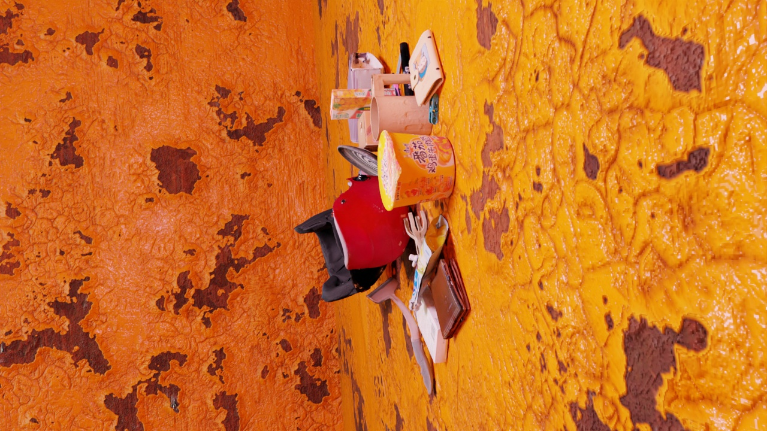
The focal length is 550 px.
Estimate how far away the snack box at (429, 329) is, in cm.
108.1
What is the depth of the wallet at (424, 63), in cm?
98.4
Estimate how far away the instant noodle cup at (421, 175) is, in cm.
95.0
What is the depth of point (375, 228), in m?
1.144
